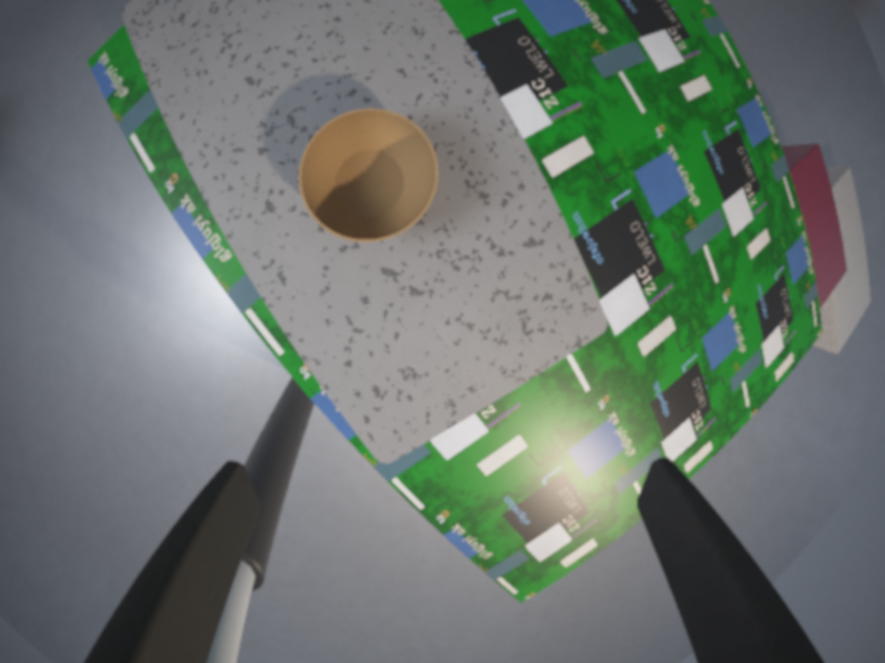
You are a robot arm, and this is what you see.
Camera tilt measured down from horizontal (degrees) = 74
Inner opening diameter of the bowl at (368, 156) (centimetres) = 11
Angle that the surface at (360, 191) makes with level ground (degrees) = 0
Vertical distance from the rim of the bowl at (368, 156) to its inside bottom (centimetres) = 5
